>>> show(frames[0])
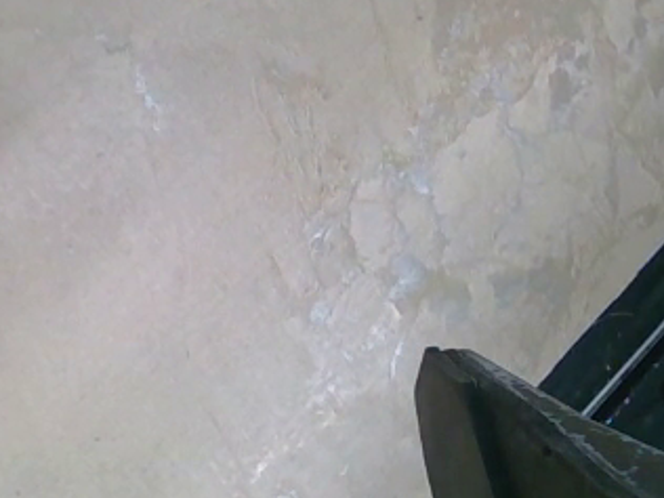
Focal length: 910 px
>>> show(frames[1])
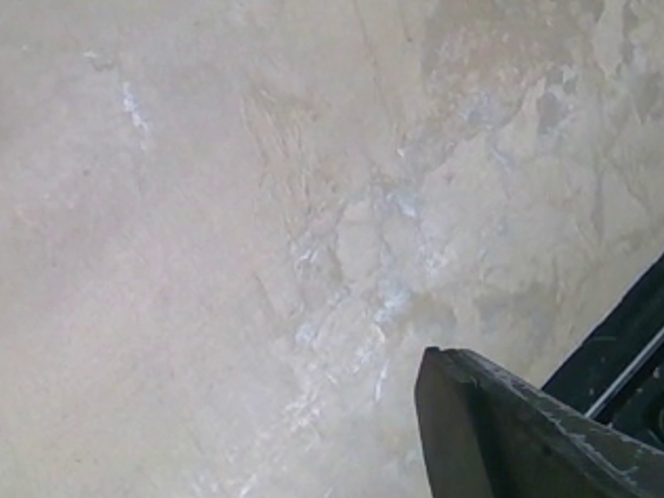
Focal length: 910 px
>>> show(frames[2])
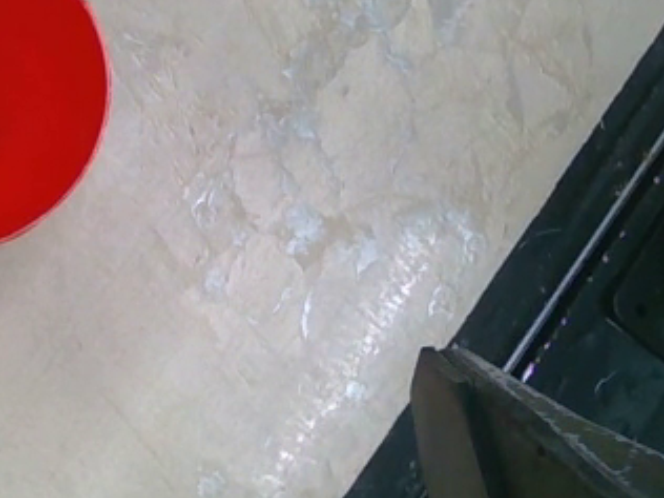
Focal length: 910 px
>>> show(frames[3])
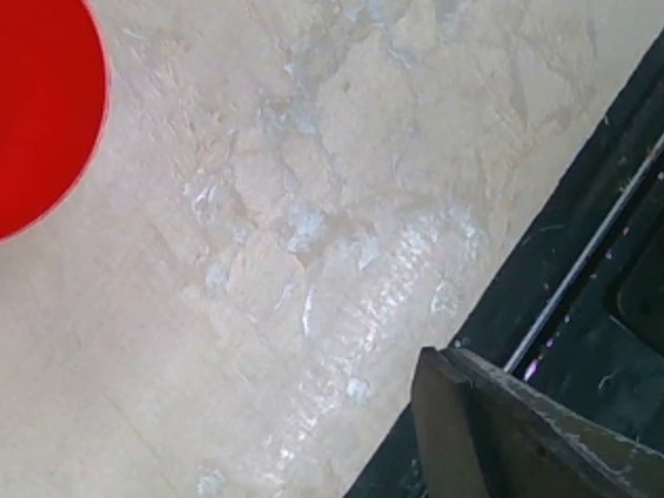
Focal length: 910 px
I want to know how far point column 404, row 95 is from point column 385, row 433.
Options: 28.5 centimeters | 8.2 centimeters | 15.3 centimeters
15.3 centimeters
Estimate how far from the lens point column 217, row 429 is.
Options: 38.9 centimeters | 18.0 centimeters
38.9 centimeters
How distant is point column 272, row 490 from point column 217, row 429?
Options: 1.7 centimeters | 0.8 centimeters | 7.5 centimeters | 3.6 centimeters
3.6 centimeters
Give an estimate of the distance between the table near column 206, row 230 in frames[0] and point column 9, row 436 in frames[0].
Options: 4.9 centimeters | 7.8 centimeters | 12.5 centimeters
12.5 centimeters
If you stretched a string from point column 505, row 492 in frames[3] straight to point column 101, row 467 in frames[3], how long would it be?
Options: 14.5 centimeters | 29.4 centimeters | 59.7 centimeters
29.4 centimeters
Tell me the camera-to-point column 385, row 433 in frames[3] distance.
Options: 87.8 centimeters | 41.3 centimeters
41.3 centimeters
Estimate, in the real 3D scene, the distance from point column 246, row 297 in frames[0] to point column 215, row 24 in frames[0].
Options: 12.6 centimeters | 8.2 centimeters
12.6 centimeters
